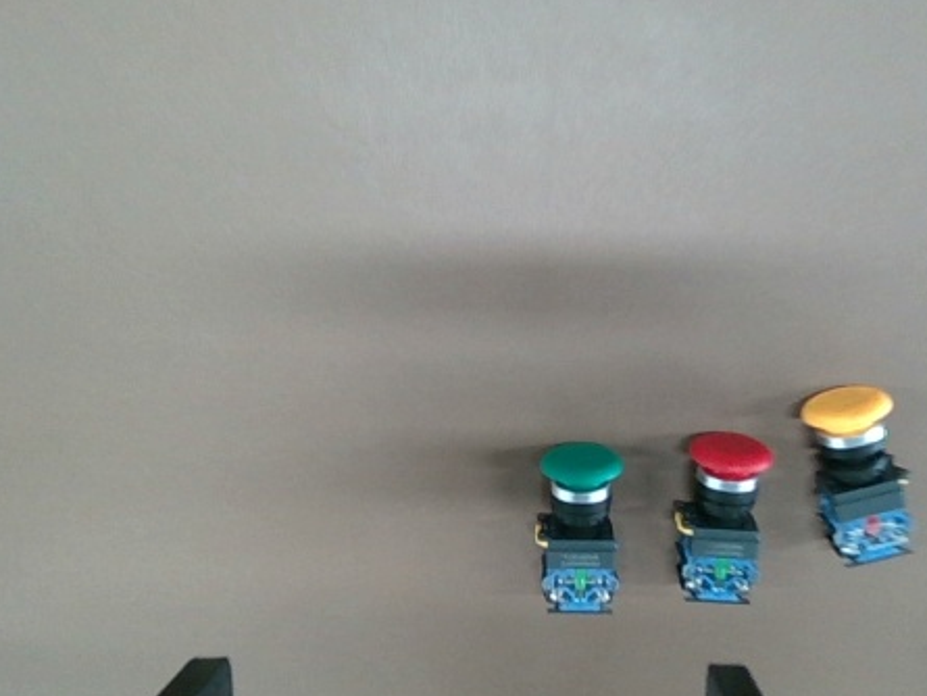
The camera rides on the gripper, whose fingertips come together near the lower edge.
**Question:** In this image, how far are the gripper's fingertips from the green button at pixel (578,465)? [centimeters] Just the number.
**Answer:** 22.0

